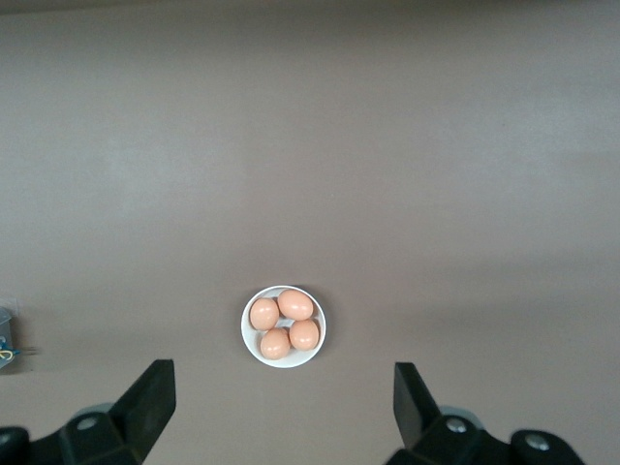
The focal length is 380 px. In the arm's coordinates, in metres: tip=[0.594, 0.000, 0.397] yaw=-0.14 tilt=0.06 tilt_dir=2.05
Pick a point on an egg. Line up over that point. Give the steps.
Egg: at (295, 305)
Spot straight below the gripper: (312, 256)
Offset right in the picture ≈ -0.022 m
Offset up in the picture ≈ -0.063 m
Picture right, in the arm's axes = (cos(yaw), sin(yaw)) = (cos(-0.14), sin(-0.14)) = (0.990, -0.140)
Picture up, in the arm's axes = (-sin(yaw), cos(yaw)) = (0.140, 0.990)
Move = offset right × picture right + offset up × picture up = -0.022 × (0.990, -0.140) + (-0.063) × (0.140, 0.990) = (-0.031, -0.059) m
Target = tip + move = (0.594, 0.000) + (-0.031, -0.059) = (0.563, -0.059) m
Distance to move = √((-0.031)² + (-0.059)²) = 0.067 m
Lined up before the move (within 0.02 m)? 0.067 ≥ 0.02, so no
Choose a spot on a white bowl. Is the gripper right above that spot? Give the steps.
White bowl: at (295, 357)
Spot straight below the gripper: (312, 256)
Offset right in the picture ≈ -0.025 m
Offset up in the picture ≈ -0.140 m
Picture right, in the arm's axes = (cos(yaw), sin(yaw)) = (cos(-0.14), sin(-0.14)) = (0.990, -0.140)
Picture up, in the arm's axes = (-sin(yaw), cos(yaw)) = (0.140, 0.990)
Move = offset right × picture right + offset up × picture up = -0.025 × (0.990, -0.140) + (-0.140) × (0.140, 0.990) = (-0.044, -0.135) m
Target = tip + move = (0.594, 0.000) + (-0.044, -0.135) = (0.550, -0.135) m
Distance to move = √((-0.044)² + (-0.135)²) = 0.142 m
Lined up (within 0.02 m)? 0.142 ≥ 0.02, so no
